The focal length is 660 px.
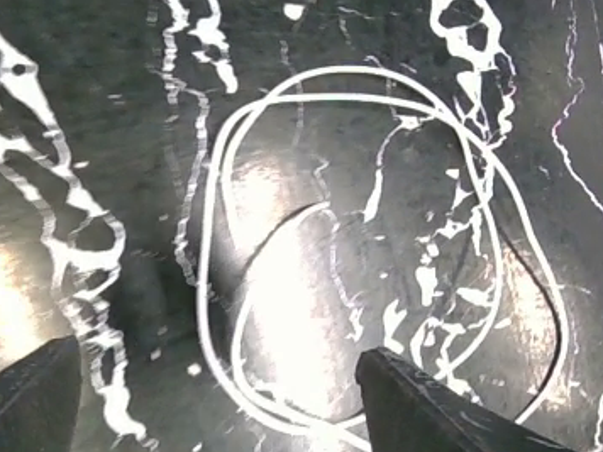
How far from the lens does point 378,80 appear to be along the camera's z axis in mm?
248

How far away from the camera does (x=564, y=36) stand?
26.3 cm

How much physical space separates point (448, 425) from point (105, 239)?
16.0 centimetres

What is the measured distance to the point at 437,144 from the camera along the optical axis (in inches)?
10.00

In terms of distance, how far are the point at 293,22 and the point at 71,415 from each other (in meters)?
0.161

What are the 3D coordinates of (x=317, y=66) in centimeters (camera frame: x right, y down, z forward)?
(0.5, -5.6, 24.2)

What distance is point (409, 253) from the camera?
0.831 ft

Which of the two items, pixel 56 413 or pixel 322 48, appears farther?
pixel 322 48

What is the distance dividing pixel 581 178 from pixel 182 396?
0.571ft

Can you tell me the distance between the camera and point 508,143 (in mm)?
260

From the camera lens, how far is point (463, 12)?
25.4 cm

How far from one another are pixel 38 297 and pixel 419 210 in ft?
0.467

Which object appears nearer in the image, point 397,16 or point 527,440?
point 527,440

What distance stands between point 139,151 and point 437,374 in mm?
141

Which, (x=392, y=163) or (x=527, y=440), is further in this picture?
(x=392, y=163)

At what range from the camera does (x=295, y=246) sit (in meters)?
0.243

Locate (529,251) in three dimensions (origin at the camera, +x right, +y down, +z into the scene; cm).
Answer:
(8.7, 1.0, 26.4)

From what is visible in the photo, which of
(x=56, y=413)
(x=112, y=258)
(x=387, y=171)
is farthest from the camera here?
(x=387, y=171)

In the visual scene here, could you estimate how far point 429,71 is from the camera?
0.826 ft

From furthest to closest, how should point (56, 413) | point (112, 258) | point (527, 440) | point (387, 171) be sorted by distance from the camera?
point (387, 171)
point (112, 258)
point (56, 413)
point (527, 440)

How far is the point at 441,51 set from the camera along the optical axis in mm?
253

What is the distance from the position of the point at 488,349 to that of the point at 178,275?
0.124m

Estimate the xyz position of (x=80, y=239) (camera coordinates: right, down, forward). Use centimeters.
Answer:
(-7.8, 0.5, 22.5)
